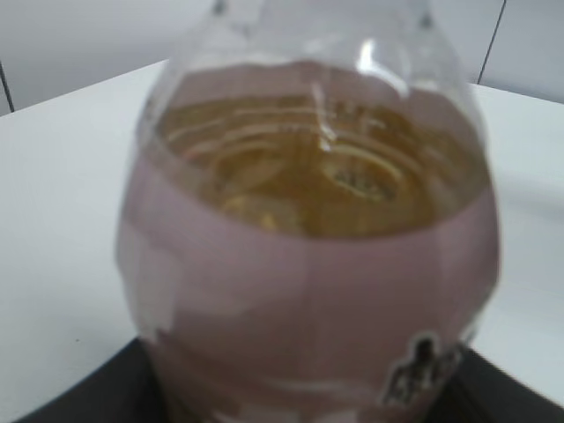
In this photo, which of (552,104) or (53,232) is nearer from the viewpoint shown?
(53,232)

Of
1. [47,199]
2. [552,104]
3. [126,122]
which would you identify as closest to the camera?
[47,199]

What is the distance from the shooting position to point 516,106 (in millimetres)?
515

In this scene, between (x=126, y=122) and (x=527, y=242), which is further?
(x=126, y=122)

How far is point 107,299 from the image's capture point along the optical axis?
22.4 centimetres

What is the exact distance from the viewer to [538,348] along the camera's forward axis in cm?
22.7

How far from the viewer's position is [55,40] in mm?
508

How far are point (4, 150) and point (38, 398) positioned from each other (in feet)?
0.723

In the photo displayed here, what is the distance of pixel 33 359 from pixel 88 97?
293mm

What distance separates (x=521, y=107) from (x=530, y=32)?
115 mm

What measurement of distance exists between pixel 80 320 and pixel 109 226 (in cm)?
7.1

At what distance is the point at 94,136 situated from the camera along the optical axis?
360mm

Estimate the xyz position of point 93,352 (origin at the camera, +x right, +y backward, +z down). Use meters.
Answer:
(-0.085, -0.199, 0.071)

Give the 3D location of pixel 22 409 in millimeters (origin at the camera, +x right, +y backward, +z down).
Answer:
(-105, -176, 86)

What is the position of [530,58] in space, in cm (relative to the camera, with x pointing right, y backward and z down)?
(32.1, -56.5, -17.9)

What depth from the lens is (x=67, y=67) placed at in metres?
0.529

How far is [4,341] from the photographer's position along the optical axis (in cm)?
20.0

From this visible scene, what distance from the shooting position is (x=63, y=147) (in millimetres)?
341

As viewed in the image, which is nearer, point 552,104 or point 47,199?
point 47,199

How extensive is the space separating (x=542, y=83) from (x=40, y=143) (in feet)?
1.916

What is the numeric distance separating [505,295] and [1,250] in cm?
29.0

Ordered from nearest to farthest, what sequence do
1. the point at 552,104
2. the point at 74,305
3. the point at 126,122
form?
the point at 74,305
the point at 126,122
the point at 552,104

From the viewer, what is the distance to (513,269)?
10.89 inches
